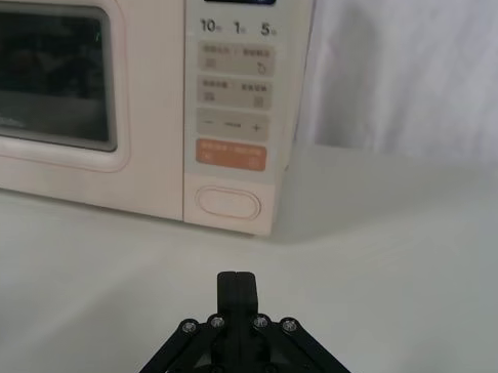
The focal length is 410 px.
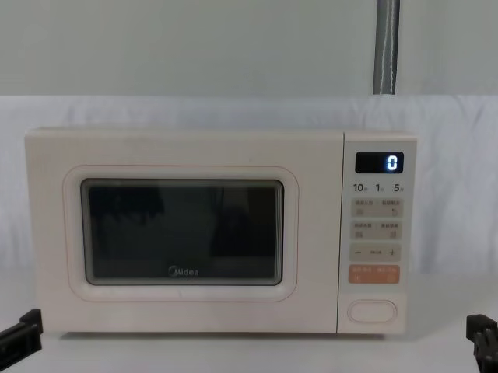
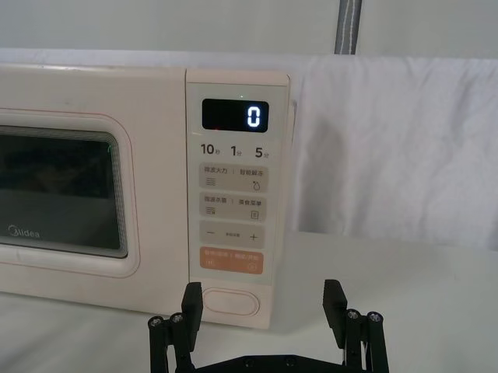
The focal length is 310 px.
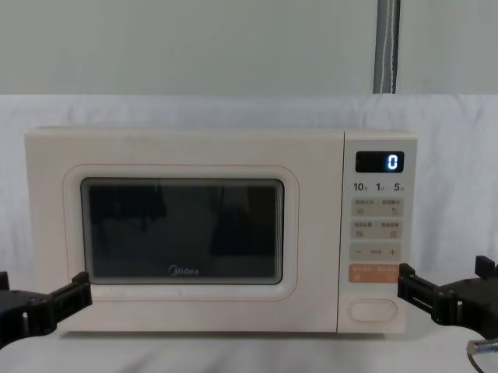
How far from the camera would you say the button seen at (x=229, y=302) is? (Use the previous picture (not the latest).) approximately 29.1 centimetres
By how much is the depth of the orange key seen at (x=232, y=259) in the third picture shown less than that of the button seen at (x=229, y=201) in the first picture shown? 6.8 centimetres
